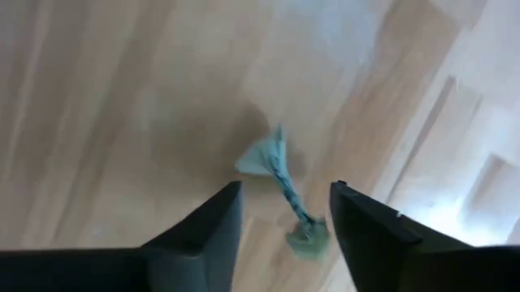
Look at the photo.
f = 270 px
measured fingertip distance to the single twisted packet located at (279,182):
8 millimetres
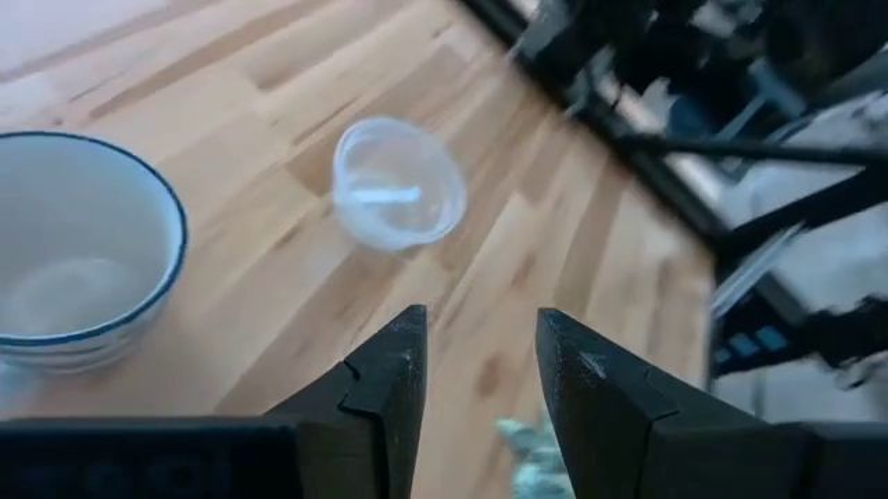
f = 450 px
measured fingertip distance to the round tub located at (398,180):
311 millimetres
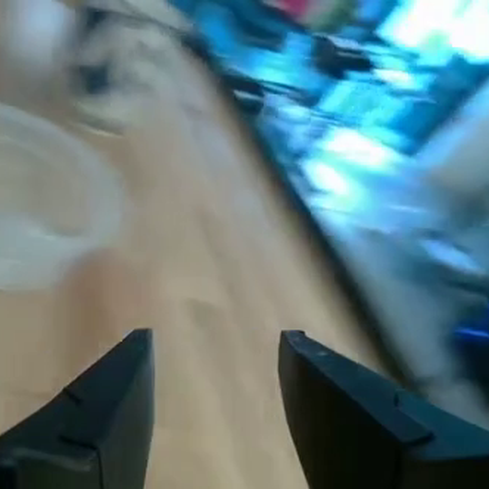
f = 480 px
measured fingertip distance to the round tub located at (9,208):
220 millimetres
